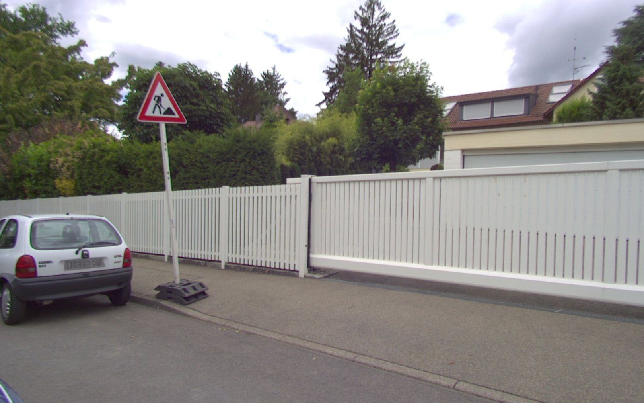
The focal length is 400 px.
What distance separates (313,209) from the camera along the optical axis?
6.99 meters

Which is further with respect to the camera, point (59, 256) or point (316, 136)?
point (316, 136)

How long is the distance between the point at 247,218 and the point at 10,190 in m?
13.9

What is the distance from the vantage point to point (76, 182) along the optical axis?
12938 millimetres

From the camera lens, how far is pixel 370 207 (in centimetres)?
630

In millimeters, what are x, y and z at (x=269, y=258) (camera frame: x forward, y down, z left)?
(7422, 1029, 987)

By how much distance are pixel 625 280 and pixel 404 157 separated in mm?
10555

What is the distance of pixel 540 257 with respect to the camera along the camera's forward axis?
4.87 metres

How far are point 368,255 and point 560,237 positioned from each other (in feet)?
8.71

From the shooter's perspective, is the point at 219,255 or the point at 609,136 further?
the point at 609,136

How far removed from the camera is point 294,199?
7.05m

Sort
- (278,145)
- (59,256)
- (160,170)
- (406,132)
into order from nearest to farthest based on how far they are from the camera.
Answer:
(59,256) → (278,145) → (160,170) → (406,132)

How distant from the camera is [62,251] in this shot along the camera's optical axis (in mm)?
5307

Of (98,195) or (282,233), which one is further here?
(98,195)

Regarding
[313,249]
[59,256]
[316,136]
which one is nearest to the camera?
[59,256]

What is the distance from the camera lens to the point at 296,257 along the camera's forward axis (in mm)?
7021

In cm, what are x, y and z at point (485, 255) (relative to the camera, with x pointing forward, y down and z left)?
(524, 70, -215)

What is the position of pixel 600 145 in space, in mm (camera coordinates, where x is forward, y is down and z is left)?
(9618, -1327, -6752)

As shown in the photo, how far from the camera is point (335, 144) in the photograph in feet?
119

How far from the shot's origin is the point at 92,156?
471 inches

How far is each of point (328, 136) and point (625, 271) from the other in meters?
34.8

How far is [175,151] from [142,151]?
188 cm

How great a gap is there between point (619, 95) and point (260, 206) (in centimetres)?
1576
